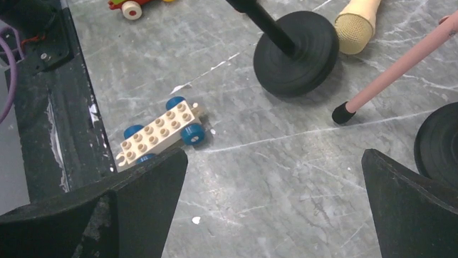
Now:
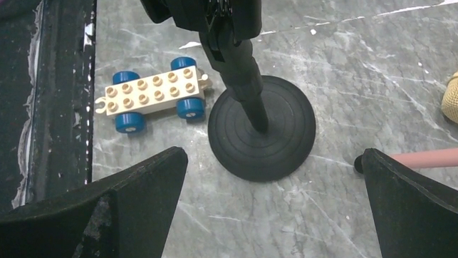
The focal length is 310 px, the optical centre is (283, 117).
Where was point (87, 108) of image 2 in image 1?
[111, 169]
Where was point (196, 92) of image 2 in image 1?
[193, 118]
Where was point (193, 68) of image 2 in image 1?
[184, 102]
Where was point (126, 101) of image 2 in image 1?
[140, 147]
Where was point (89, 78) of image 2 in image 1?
[105, 145]
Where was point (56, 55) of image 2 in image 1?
[73, 139]
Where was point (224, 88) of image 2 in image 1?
[215, 110]
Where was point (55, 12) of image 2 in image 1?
[62, 107]
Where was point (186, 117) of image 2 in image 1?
[192, 143]
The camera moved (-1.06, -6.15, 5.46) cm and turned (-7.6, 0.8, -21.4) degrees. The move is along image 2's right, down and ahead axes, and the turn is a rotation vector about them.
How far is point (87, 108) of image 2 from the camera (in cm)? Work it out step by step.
Same point in image 1: (111, 169)
Lens distortion: small
Without the rotation = (111, 169) rotated by (7.6, -0.8, 21.4) degrees = (106, 61)
Disparity in y = 61 - 108 = -47 px
Pixels from centre = 61 - 117 = -56 px
Depth = (focal length * move down - pixels from centre * move ahead) / disparity = (310 * (-6.15) - (-56) * 5.46) / (-47) = (-1906.5 - (-305.76)) / (-47) = -1600.74 / (-47) = 34.1 cm
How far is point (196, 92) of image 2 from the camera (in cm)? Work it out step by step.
Same point in image 1: (193, 118)
Lens distortion: small
Without the rotation = (193, 118) rotated by (7.6, -0.8, 21.4) degrees = (201, 43)
Disparity in y = 43 - 92 = -49 px
Pixels from centre = 43 - 117 = -74 px
Depth = (focal length * move down - pixels from centre * move ahead) / disparity = (310 * (-6.15) - (-74) * 5.46) / (-49) = (-1906.5 - (-404.04)) / (-49) = -1502.46 / (-49) = 30.7 cm
